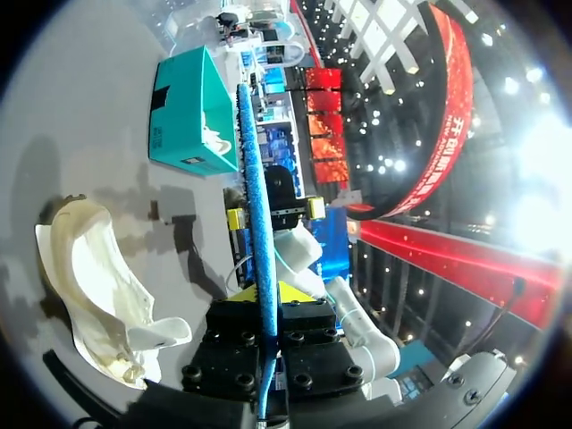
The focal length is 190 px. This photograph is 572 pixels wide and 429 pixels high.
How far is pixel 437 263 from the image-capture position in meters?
2.981

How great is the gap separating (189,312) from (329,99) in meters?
7.476

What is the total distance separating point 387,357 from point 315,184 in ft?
21.413

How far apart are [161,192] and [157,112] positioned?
196 mm

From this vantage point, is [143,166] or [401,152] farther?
[401,152]

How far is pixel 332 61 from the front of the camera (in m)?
5.502

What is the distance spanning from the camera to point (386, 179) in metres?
5.037

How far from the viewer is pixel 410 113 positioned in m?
3.536

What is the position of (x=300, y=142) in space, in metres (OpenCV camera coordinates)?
(0.731, -2.554, 6.404)

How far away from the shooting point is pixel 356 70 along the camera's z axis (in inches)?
188.24

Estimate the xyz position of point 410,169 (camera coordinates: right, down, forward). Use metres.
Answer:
(3.446, -1.183, 4.040)

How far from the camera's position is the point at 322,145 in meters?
6.369

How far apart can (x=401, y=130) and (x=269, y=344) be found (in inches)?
223.24

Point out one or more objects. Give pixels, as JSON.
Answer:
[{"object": "insole", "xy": [255, 224]}]

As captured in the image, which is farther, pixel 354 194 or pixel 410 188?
pixel 354 194

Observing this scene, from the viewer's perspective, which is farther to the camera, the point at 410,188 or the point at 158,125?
the point at 410,188

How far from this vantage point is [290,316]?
0.218 feet

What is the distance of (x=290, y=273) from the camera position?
0.459 m
